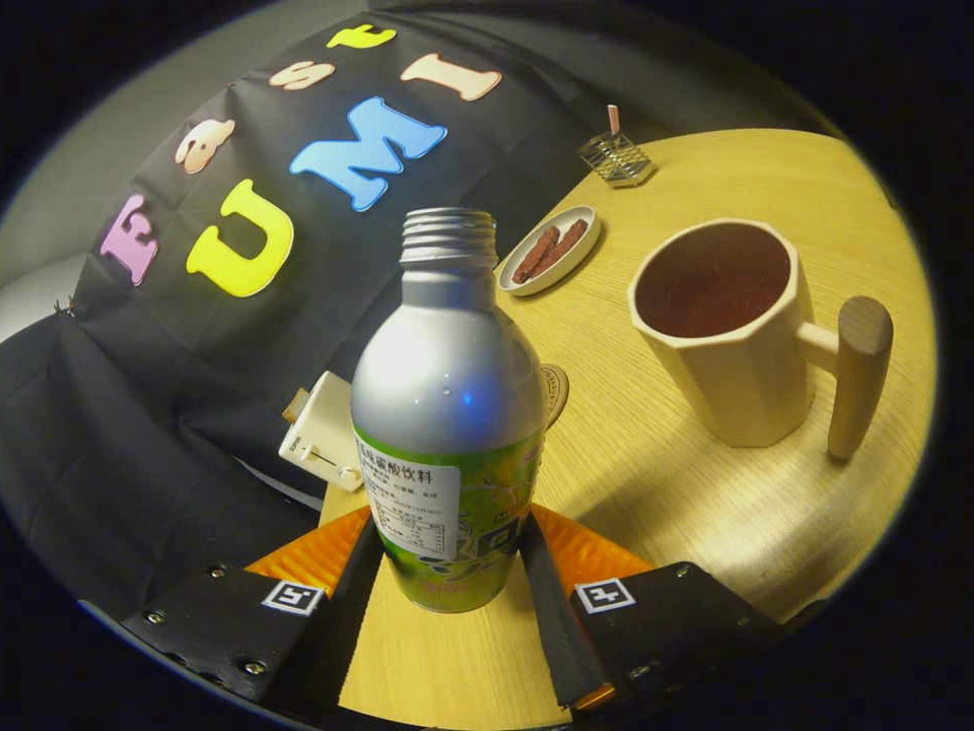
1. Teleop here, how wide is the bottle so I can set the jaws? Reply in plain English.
Roughly 56 millimetres.
